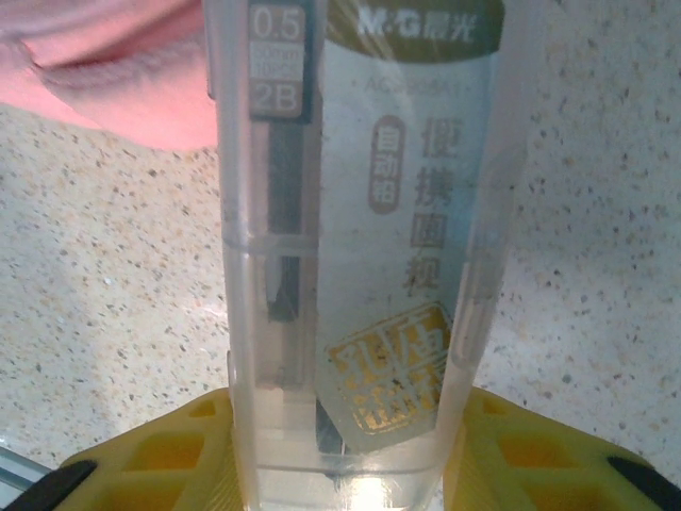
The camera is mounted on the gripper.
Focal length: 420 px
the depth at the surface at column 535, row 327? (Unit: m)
I'd estimate 0.167 m.
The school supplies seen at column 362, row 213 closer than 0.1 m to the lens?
Yes.
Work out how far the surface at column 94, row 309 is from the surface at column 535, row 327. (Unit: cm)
Somewhere around 21.5 cm.
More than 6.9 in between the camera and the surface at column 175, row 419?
No.
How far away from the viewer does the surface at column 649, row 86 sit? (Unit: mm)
The surface at column 649, row 86 sits about 144 mm away.
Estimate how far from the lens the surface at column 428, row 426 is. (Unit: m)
That's 0.070 m.
